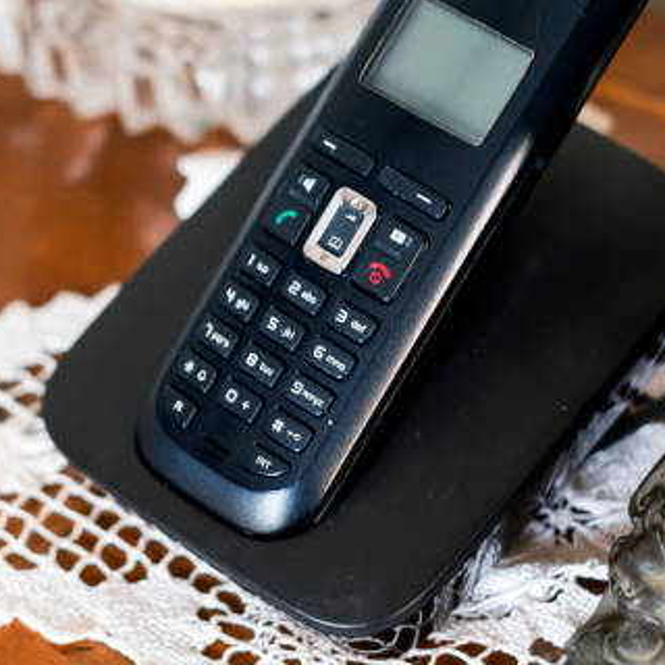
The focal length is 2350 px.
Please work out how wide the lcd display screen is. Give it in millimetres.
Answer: 27
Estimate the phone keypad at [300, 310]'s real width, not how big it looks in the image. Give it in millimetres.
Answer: 32
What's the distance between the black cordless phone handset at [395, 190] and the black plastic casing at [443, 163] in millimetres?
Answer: 11
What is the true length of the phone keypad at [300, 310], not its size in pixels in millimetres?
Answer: 68
